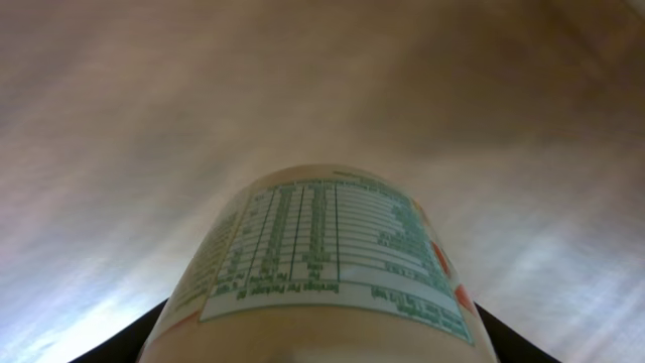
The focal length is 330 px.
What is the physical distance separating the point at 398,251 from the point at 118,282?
0.209 meters

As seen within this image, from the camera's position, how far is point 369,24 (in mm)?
206

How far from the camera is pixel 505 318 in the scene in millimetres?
217

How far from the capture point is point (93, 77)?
7.98 inches

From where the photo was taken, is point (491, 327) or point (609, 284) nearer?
point (491, 327)

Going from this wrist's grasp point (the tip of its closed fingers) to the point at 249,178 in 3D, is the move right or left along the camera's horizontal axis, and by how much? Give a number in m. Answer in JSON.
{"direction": "left", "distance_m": 0.044}

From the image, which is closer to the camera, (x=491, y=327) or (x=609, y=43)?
(x=491, y=327)

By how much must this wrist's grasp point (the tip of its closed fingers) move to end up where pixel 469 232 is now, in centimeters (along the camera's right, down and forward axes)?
(9.8, -0.1, 11.9)

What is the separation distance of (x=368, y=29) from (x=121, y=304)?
236 mm

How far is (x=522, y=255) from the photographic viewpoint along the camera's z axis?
0.215 m

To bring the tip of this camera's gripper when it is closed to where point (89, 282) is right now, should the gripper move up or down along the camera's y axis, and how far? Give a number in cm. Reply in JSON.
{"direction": "down", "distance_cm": 3.1}

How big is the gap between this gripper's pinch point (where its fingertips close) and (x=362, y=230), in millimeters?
37

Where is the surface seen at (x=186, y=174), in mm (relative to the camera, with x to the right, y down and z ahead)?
(-84, -3, 206)

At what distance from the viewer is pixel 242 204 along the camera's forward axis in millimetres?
84

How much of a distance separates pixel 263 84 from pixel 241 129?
32 millimetres

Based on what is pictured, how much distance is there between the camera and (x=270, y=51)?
0.205 metres

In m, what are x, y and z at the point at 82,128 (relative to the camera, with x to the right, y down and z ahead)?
(-0.149, -0.032, 0.204)

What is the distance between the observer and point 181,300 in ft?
0.212

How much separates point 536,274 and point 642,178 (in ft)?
0.313

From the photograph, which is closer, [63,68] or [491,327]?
[491,327]

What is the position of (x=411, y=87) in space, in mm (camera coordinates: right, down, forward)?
(59, -59, 209)

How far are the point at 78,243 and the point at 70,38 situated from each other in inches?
5.05

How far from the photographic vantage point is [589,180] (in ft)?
0.705

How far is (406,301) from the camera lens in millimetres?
57

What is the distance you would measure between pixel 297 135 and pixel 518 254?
0.165m
